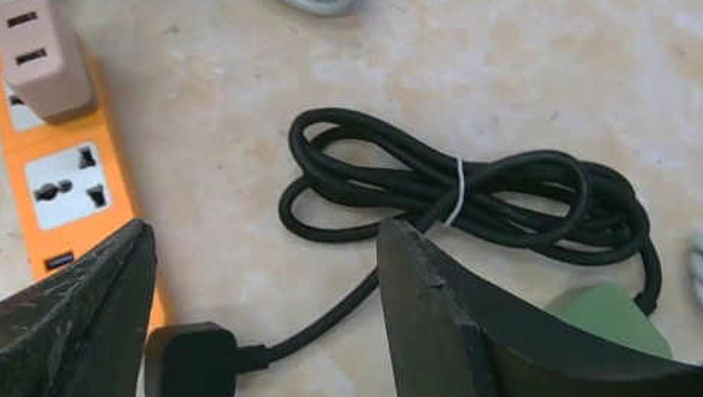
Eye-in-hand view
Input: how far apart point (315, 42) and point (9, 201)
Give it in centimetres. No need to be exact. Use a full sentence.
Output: Point (315, 42) and point (9, 201) sit about 18 cm from each other.
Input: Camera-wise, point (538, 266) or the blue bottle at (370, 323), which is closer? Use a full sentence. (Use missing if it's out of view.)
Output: missing
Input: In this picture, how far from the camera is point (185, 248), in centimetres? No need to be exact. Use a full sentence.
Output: Point (185, 248) is at a depth of 30 cm.
